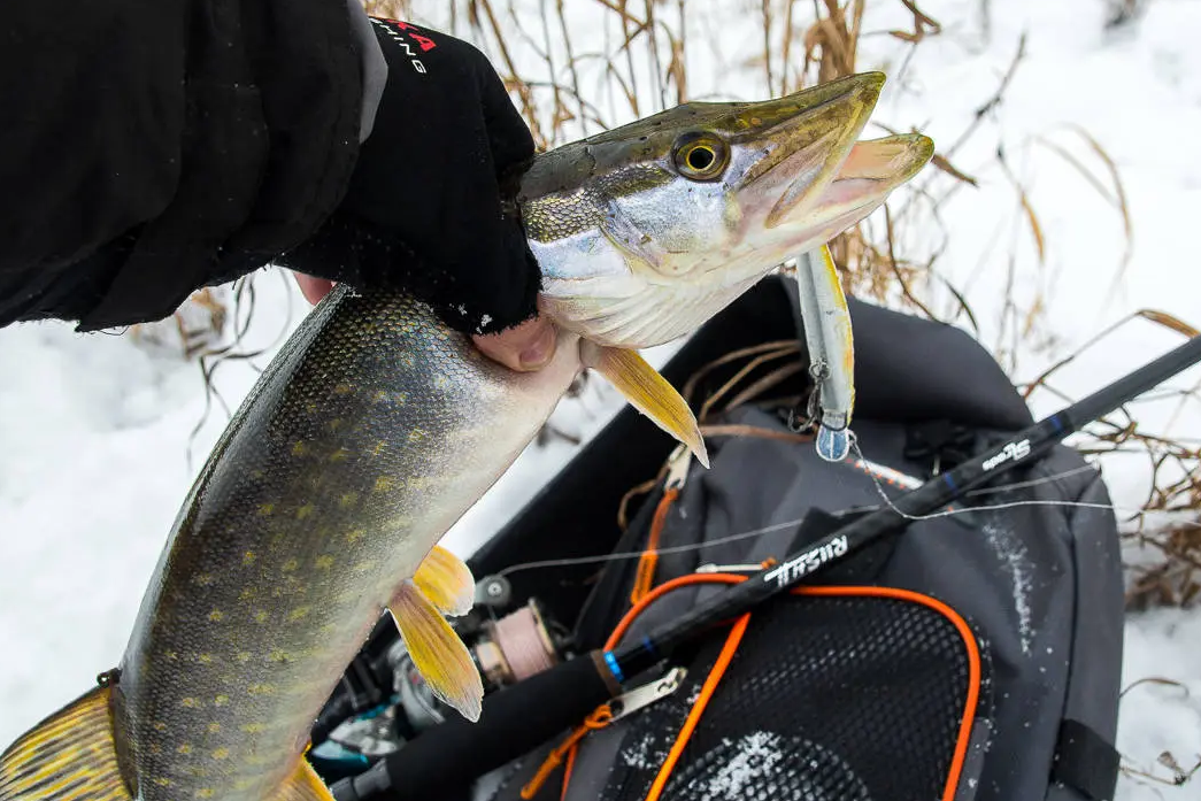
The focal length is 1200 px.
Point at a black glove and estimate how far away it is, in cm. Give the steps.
Pixel: (437, 191)
Opposite edges: (433, 32), (445, 320)
Size in pixels = sqrt((445 - 433)^2 + (320 - 32)^2) = 288 px
True size: about 8.7 cm
Distance = focal length * true size / size in pixels = 1200 * 8.7 / 288 = 36.2 cm
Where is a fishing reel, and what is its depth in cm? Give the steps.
Pixel: (406, 692)
Opposite edges: (310, 749), (544, 611)
Size in pixels = sqrt((544 - 310)^2 + (749 - 611)^2) = 272 px
True size: about 12.7 cm
Distance = focal length * true size / size in pixels = 1200 * 12.7 / 272 = 56.0 cm
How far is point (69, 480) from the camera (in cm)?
69.7
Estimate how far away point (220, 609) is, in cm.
38.5
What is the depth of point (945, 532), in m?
0.498
